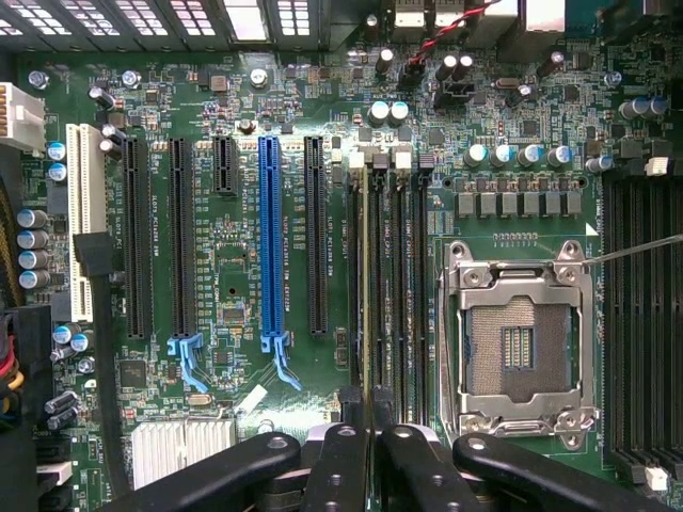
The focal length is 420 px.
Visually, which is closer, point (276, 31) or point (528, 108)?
point (276, 31)

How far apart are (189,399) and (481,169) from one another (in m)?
0.176

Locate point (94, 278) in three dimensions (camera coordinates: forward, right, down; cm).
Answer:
(17.7, -10.4, 0.7)

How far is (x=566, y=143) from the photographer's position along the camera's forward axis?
202 millimetres

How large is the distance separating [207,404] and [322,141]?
0.134 m

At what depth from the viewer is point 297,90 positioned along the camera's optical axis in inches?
7.74

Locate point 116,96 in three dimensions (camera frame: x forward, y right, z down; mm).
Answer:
(193, -104, -77)

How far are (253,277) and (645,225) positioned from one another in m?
0.191

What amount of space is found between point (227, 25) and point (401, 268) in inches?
5.10

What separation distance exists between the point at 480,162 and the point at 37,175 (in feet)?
0.672

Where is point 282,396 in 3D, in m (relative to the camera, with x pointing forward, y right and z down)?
(0.198, -0.027, 0.064)

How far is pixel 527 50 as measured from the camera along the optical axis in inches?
7.39

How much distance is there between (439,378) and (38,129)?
215 mm

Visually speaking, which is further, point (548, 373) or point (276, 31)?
point (548, 373)

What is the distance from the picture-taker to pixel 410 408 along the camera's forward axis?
0.651 ft

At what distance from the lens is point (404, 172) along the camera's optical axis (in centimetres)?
18.2

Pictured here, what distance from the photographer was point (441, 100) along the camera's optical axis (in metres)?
0.194

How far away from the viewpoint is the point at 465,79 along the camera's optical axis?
0.647 ft

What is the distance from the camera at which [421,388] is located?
199mm

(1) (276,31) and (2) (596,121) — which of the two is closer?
(1) (276,31)

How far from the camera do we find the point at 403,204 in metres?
0.197
